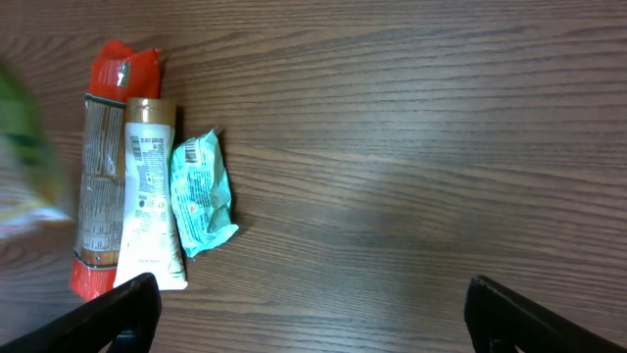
[request] If the photo were mistakenly rotated 180 degrees and then flipped top-to-bottom, which side of centre would the green packet @ (199, 179) be on, left or right?
[reply] Right.
[request] To keep clear of the cream tube, which way should the gripper head, left or right, from the camera's view?
[reply] Right.
